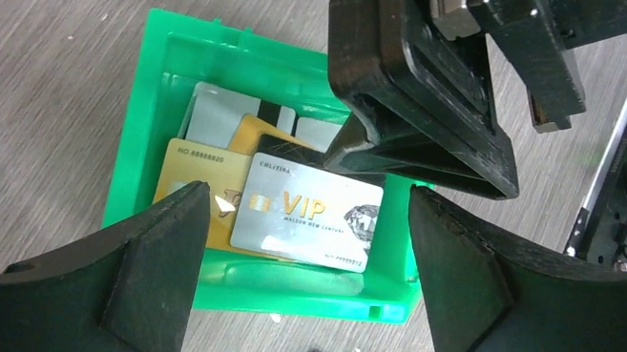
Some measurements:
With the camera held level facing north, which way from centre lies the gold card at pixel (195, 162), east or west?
West.
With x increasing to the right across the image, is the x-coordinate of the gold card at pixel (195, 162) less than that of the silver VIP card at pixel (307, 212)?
Yes.
